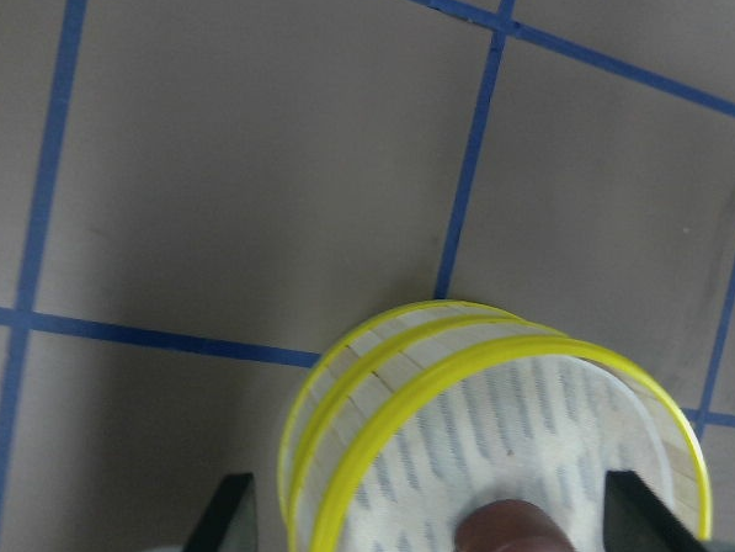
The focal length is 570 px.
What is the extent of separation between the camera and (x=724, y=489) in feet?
1.525

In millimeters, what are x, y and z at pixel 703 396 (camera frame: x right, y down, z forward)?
(270, 96, 448)

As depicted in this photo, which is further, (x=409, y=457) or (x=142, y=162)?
(x=142, y=162)

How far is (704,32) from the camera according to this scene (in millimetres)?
411

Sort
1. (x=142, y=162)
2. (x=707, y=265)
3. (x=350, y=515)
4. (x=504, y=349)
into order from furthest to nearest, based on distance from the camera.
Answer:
(x=707, y=265)
(x=142, y=162)
(x=350, y=515)
(x=504, y=349)

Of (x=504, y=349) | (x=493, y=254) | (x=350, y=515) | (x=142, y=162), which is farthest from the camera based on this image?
(x=493, y=254)

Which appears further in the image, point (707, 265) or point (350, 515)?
point (707, 265)

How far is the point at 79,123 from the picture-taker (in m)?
0.318

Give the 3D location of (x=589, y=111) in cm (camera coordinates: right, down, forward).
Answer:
(15.5, -11.5, 39.4)

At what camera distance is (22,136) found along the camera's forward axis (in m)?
0.312

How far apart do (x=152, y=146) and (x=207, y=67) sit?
0.182 ft

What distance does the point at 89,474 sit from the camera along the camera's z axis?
1.116ft

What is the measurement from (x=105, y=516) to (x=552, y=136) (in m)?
0.376

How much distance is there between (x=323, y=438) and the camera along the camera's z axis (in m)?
0.288

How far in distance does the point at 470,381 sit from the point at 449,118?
0.174 metres

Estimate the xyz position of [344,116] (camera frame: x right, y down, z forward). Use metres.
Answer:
(-0.014, -0.099, 0.353)

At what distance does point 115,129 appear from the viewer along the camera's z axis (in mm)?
323

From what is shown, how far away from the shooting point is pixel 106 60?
1.043 feet

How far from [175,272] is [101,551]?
0.175m

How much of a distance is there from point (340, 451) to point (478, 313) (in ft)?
0.398

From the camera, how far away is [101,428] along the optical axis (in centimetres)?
33.9

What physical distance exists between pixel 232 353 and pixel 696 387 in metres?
0.360

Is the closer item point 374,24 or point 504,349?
point 504,349
